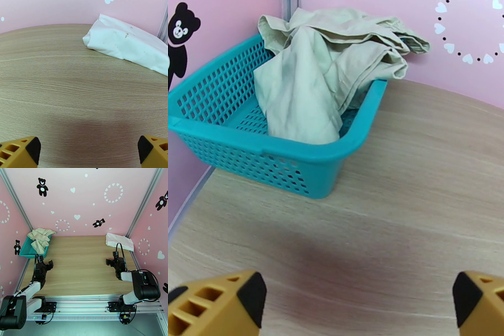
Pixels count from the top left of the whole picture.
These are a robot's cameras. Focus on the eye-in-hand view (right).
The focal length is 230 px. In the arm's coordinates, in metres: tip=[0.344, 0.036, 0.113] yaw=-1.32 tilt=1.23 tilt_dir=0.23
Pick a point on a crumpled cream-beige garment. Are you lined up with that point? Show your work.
Crumpled cream-beige garment: pixel (320, 72)
Spot straight below the gripper: (350, 315)
Gap right in the picture ≈ -0.042 m
Gap up in the picture ≈ 0.212 m
Picture right, in the arm's axes = (cos(yaw), sin(yaw)) = (cos(-1.32), sin(-1.32)) = (0.248, -0.969)
Picture up, in the arm's axes = (-sin(yaw), cos(yaw)) = (0.969, 0.248)
Move = gap right × picture right + gap up × picture up = -0.042 × (0.248, -0.969) + 0.212 × (0.969, 0.248) = (0.195, 0.093) m
New position = tip + move = (0.344, 0.036) + (0.195, 0.093) = (0.539, 0.129) m
Length of the move = √(0.195² + 0.093²) = 0.216 m
Lined up (within 0.02 m)? 0.216 ≥ 0.02, so no
